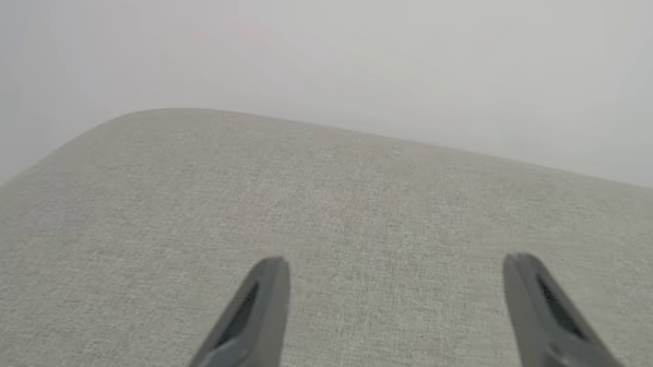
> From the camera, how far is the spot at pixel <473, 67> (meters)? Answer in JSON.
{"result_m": 0.61}
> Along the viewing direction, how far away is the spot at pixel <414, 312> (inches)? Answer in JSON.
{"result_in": 11}
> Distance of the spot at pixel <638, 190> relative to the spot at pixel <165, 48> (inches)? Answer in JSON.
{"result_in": 22}
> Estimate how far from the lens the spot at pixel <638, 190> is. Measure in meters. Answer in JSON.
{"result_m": 0.44}
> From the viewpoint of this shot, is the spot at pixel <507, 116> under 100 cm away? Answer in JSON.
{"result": true}
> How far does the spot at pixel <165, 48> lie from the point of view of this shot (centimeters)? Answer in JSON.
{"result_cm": 68}
